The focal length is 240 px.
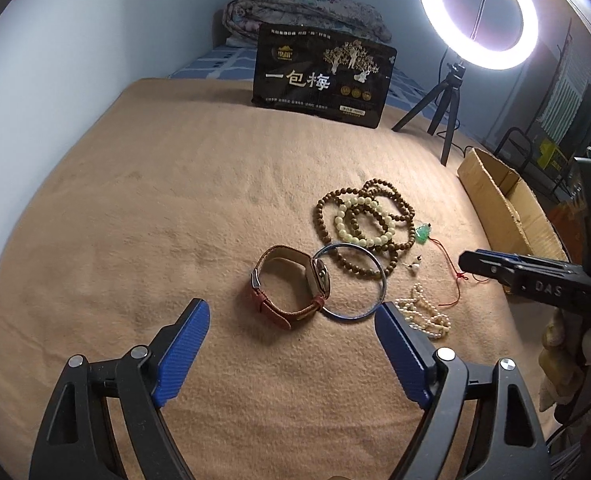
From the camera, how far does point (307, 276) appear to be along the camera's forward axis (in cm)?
19.4

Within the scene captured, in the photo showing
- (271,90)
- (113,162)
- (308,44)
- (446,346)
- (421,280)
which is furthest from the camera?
(271,90)

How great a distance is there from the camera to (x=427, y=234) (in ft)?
0.82

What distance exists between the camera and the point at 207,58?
658 mm

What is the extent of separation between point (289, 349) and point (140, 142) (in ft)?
1.05

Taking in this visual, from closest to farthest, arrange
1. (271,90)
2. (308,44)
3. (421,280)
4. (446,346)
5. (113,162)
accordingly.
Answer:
(446,346)
(421,280)
(113,162)
(308,44)
(271,90)

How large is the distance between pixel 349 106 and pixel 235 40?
82.2 centimetres

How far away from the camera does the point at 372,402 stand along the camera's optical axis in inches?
5.71

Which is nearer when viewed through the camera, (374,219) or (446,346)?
(446,346)

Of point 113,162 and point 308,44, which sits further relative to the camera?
point 308,44

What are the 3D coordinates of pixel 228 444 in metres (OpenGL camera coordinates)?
(-0.044, -0.136, -0.116)

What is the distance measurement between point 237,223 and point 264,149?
0.13 meters

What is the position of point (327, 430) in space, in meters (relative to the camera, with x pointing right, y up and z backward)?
(0.023, -0.132, -0.130)

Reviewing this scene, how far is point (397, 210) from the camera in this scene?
27.4cm

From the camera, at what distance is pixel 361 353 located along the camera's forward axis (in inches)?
6.59

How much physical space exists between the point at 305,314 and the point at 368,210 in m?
0.14

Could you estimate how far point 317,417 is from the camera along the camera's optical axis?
0.445ft

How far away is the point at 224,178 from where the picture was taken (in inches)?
9.94

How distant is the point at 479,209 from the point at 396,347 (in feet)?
1.12

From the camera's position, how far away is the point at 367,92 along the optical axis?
14.15 inches

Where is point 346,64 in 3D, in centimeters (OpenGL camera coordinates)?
(8.9, 29.7, -33.1)

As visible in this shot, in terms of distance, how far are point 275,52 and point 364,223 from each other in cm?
31.4

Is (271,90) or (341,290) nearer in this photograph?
(341,290)
